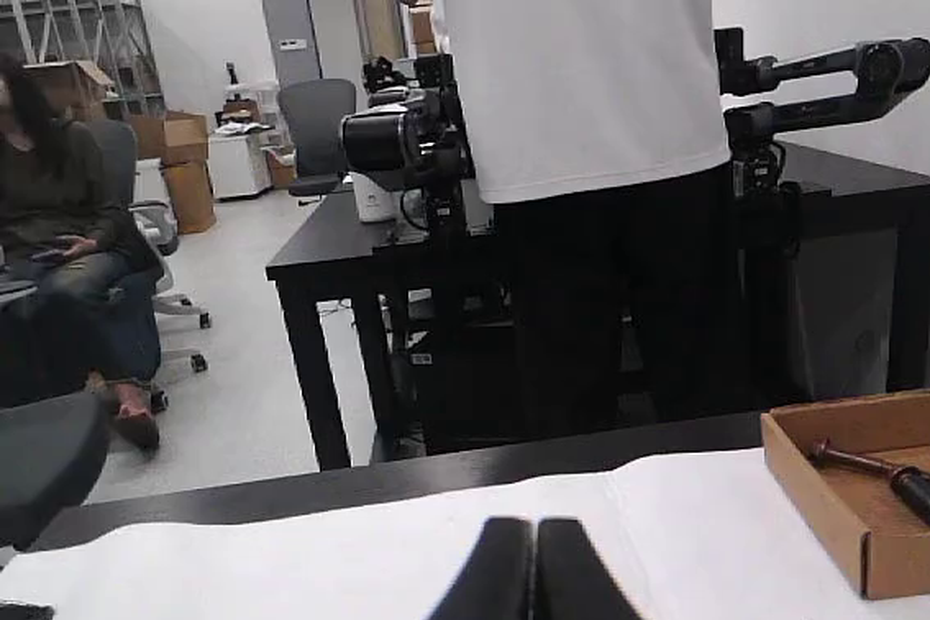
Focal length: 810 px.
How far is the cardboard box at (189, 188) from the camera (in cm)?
512.2
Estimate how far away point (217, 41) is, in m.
5.72
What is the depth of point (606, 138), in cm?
107.3
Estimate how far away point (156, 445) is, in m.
2.58
